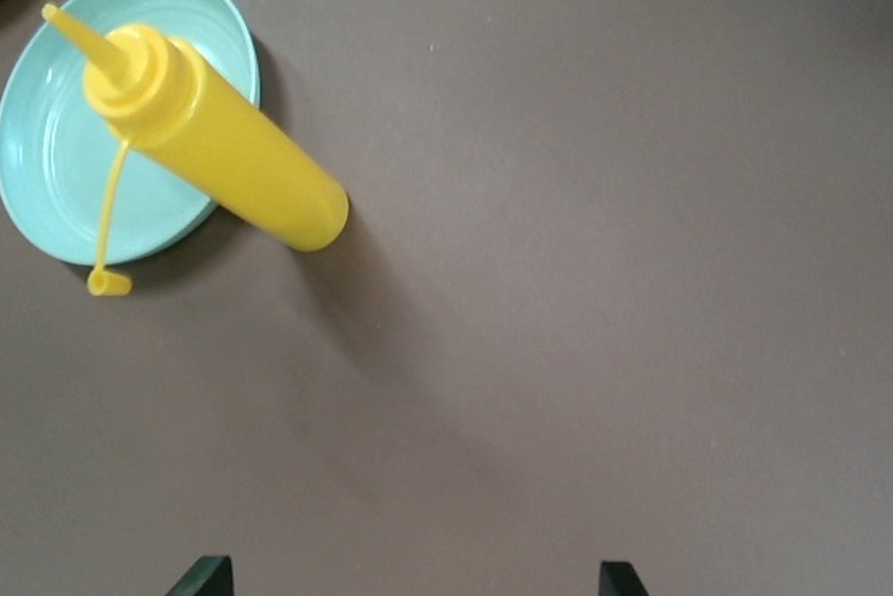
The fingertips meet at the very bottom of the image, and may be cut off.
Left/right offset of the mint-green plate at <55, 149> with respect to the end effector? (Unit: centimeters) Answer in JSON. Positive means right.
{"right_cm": -26.3}
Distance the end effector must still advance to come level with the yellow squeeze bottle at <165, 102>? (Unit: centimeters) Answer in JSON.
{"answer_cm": 8.2}
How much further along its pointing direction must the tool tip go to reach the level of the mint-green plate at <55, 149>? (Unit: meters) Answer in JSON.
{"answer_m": 0.279}
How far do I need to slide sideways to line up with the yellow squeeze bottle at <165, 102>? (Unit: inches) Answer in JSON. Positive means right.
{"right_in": -3.9}
